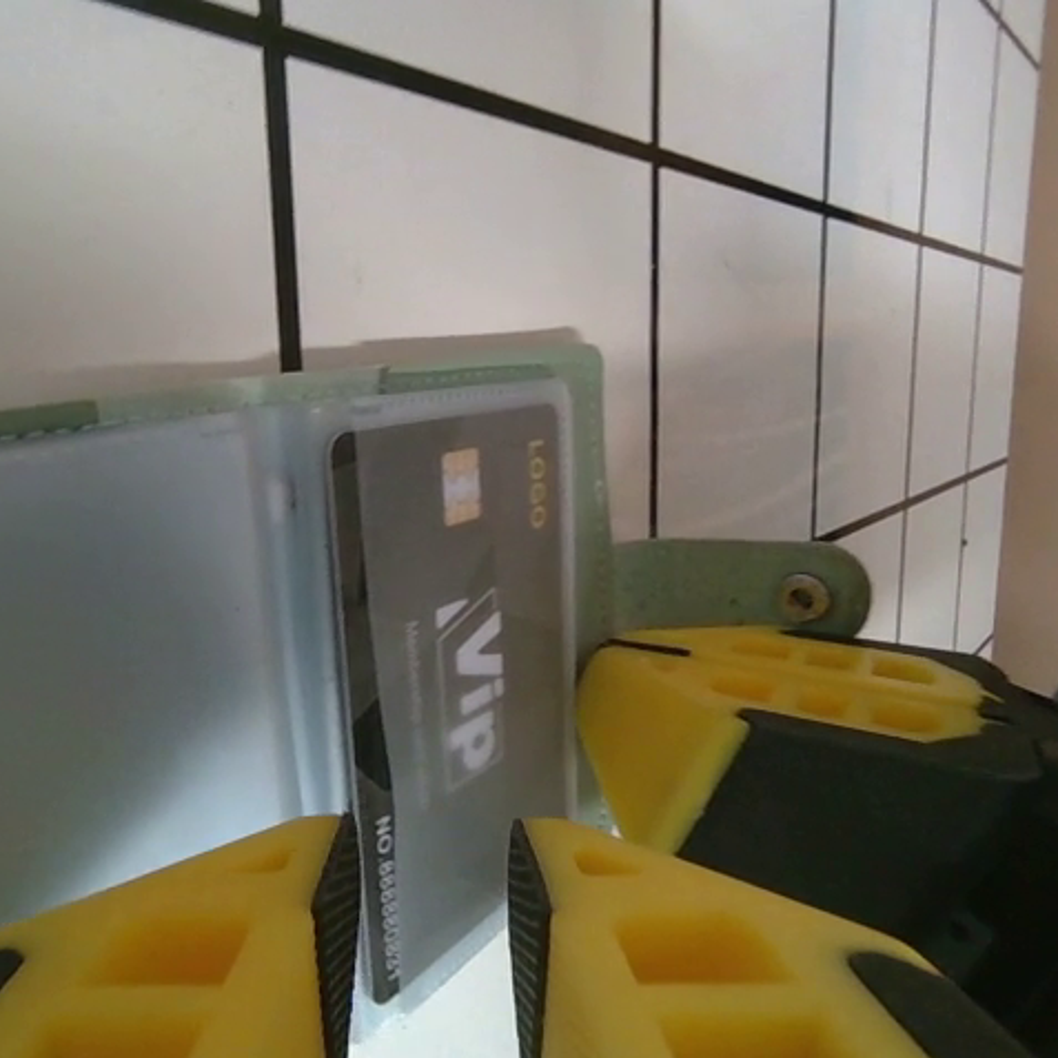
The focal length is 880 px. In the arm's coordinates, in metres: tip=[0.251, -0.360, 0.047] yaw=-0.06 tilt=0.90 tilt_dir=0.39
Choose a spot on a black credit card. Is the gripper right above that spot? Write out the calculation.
Black credit card: at (460, 644)
Spot straight below the gripper: (250, 779)
Error right in the picture ≈ 0.037 m
Error up in the picture ≈ 0.011 m
Picture right, in the arm's axes = (cos(yaw), sin(yaw)) = (cos(-0.06), sin(-0.06)) = (0.998, -0.060)
Picture up, in the arm's axes = (-sin(yaw), cos(yaw)) = (0.060, 0.998)
Move = error right · picture right + error up · picture up = 0.037 · (0.998, -0.060) + 0.011 · (0.060, 0.998) = (0.038, 0.009) m
New position = tip + move = (0.251, -0.360) + (0.038, 0.009) = (0.289, -0.351) m
Length of the move = √(0.038² + 0.009²) = 0.039 m
Lined up (within 0.02 m)? 0.039 ≥ 0.02, so no
